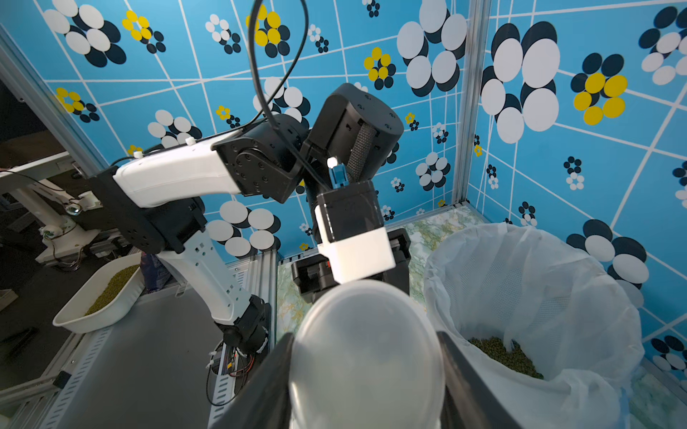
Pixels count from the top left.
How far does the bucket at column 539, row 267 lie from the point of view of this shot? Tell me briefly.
Somewhere near 38.6 centimeters.
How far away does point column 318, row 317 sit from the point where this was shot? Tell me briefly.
Depth: 8.4 centimeters.
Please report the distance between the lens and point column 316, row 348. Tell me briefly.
The camera is 8.1 centimeters from point column 316, row 348.
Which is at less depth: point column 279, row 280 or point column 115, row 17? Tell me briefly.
Point column 115, row 17, I think.
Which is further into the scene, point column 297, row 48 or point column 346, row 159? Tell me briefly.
I think point column 297, row 48.
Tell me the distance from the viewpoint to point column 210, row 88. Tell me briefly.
Close to 56.0 centimeters.
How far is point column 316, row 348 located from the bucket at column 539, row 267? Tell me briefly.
Straight line: 43.4 centimeters.
